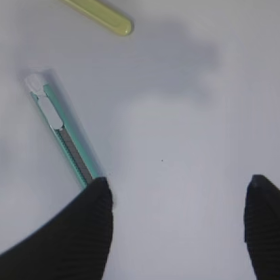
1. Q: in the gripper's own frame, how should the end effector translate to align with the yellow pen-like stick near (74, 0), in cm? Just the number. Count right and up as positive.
-7.9, 4.5
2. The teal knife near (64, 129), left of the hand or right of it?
left
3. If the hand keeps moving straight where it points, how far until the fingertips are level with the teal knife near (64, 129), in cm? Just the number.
14.5
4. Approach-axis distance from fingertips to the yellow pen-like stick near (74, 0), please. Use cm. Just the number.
18.8
